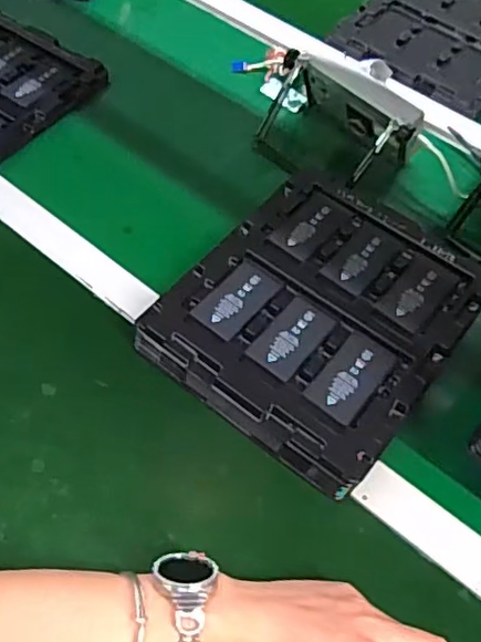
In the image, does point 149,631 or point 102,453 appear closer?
point 149,631

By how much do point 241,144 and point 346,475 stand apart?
1.315 feet

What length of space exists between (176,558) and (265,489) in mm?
111

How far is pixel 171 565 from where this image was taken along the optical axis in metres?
0.427

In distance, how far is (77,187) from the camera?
0.672 meters

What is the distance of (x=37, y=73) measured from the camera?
0.749 metres

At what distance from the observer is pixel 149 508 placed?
496mm

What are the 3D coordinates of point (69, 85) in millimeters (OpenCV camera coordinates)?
(-207, -278, 753)

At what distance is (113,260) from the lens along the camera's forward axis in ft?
2.028

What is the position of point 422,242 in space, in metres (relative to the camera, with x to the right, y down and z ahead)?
(0.169, -0.073, 0.651)

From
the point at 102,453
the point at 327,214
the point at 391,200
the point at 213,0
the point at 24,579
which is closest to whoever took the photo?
the point at 24,579

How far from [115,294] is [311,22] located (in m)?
0.554

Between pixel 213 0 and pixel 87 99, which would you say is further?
pixel 213 0

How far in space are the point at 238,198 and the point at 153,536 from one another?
36.6 cm

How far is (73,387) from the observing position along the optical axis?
21.21 inches

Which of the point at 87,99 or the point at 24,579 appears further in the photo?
the point at 87,99

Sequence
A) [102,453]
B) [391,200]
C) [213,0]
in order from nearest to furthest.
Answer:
[102,453] → [391,200] → [213,0]

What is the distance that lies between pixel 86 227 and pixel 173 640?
0.397m

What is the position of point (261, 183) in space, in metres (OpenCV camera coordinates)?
(0.018, -0.147, 0.708)

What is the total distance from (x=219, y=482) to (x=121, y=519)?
0.084m

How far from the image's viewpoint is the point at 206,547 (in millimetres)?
484

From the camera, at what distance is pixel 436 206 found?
29.14 inches

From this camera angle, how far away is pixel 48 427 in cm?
51.5
